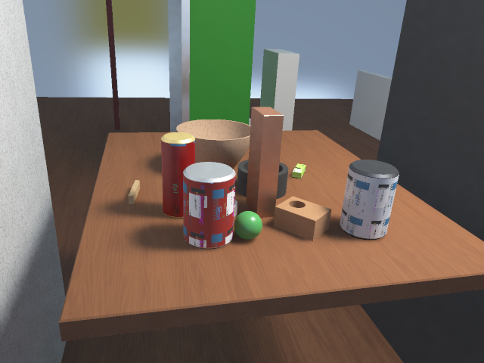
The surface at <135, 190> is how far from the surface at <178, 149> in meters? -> Approx. 0.154 meters
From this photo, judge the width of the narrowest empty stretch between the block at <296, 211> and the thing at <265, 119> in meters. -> Approx. 0.016 meters
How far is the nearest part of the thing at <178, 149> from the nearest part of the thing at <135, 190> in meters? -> Approx. 0.058 meters
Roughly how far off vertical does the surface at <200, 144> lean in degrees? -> Approx. 15°
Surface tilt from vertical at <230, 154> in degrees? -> Approx. 26°
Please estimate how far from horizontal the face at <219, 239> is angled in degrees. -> Approx. 90°
